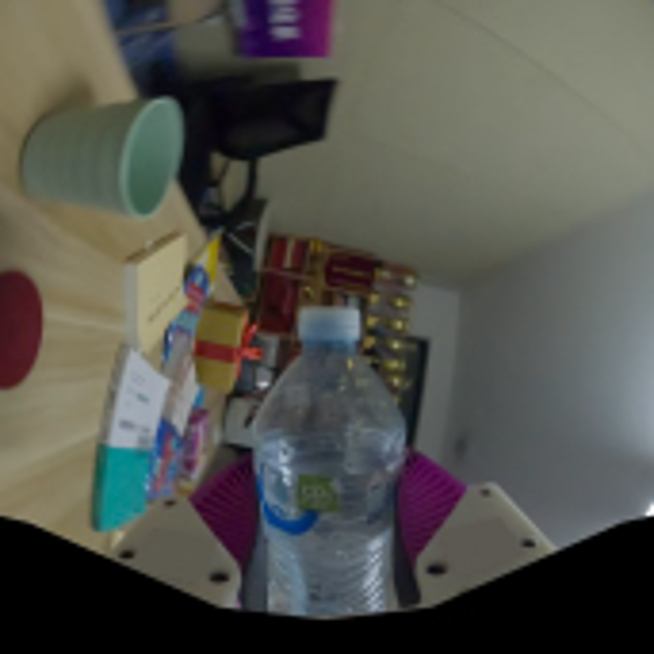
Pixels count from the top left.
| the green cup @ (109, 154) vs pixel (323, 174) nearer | green cup @ (109, 154) |
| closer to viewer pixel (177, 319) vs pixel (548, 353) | pixel (177, 319) |
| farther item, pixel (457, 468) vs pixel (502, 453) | pixel (457, 468) |
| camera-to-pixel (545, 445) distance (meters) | 2.08 |
